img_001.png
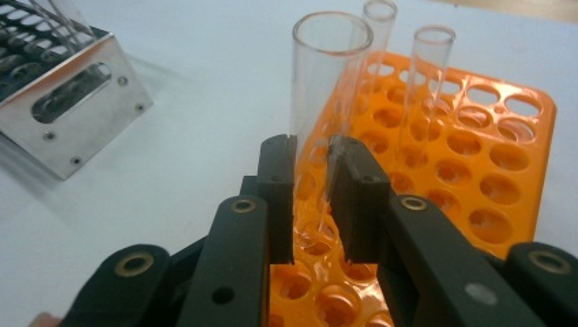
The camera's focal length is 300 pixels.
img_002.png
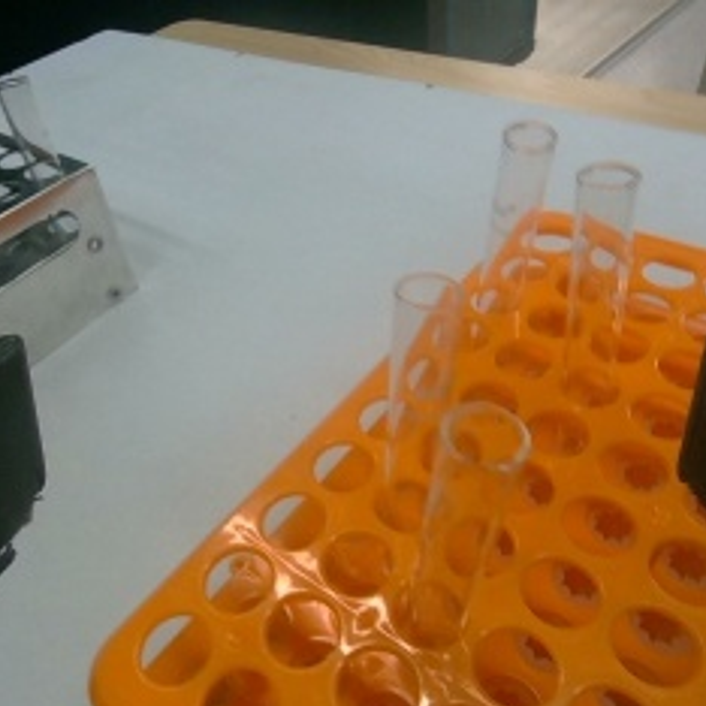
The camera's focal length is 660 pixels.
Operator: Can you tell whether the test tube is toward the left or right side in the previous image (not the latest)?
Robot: Right
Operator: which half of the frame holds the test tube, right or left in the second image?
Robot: Right
